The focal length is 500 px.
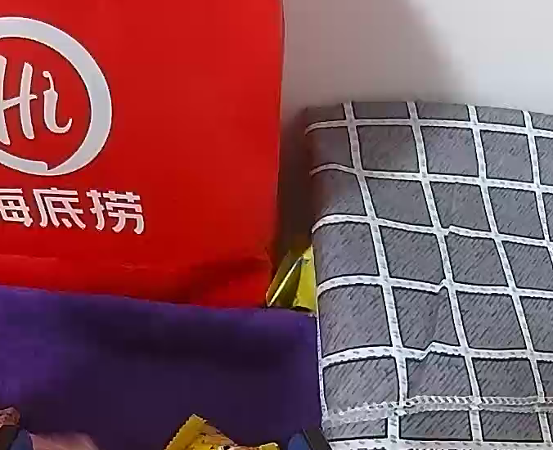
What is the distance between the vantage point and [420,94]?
0.330 m

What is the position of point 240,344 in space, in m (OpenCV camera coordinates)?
(-0.019, 0.064, 0.267)

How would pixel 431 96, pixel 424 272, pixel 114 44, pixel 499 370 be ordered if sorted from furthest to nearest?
pixel 431 96, pixel 424 272, pixel 499 370, pixel 114 44

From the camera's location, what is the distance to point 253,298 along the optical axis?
0.286 m

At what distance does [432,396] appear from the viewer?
0.693 ft

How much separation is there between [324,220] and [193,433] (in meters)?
0.133

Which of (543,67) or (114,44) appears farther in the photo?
(543,67)

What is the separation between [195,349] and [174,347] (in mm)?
12

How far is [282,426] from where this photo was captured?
0.247m

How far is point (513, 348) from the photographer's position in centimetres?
23.7

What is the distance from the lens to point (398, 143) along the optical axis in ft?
1.035

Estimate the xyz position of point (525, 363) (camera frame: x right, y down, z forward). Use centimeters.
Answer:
(13.2, 6.4, 23.2)

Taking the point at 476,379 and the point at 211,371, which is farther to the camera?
the point at 211,371

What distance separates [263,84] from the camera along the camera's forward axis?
20.3cm

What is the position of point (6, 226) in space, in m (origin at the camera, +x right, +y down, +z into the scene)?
(-0.149, -0.003, 0.254)

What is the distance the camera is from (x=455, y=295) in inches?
10.07

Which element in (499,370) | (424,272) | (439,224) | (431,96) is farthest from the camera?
(431,96)

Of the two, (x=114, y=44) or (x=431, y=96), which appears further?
(x=431, y=96)

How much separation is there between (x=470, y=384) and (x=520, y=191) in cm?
14.9

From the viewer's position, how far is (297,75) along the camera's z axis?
324 millimetres

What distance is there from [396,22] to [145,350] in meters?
0.254

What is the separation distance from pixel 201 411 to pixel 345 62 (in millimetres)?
232

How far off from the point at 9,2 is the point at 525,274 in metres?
0.296
